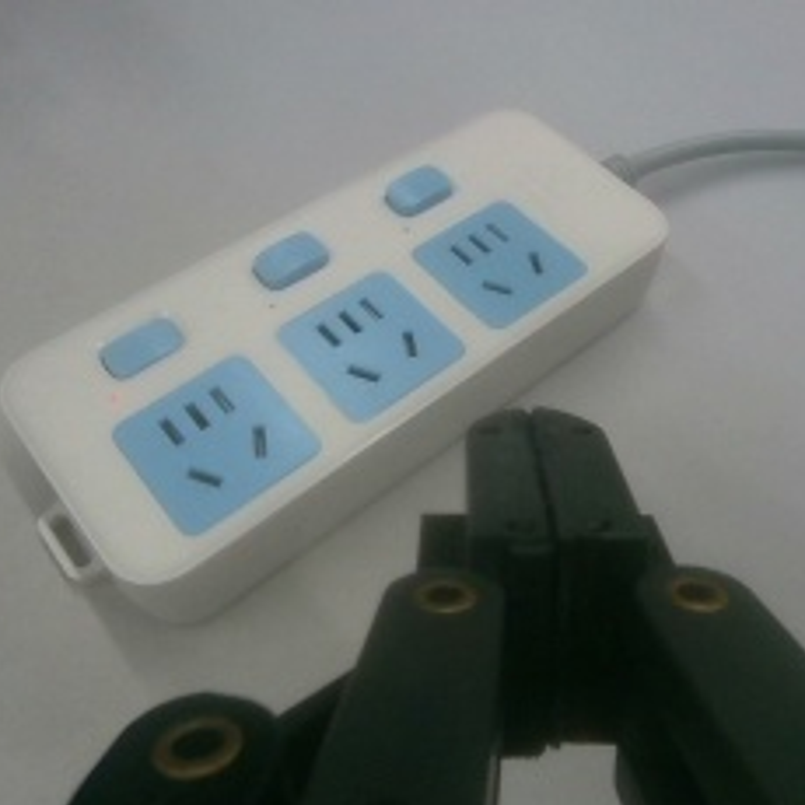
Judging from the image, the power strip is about 0.17 metres long.
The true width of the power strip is 0.07 metres.
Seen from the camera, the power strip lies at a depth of 0.18 metres.
